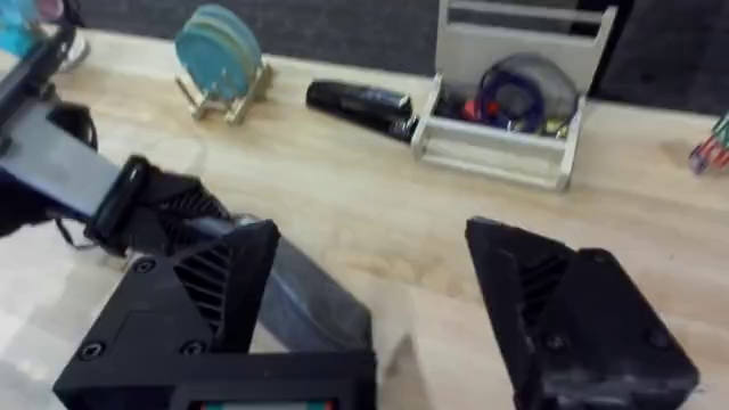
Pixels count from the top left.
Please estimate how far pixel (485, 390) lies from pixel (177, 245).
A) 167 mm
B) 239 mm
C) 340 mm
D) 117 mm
C
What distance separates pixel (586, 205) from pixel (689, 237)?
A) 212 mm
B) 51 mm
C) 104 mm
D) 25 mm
C
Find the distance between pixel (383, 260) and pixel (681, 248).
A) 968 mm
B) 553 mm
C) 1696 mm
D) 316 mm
D
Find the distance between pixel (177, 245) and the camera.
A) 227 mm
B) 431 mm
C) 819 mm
B
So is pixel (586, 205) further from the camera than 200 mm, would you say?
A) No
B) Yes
B
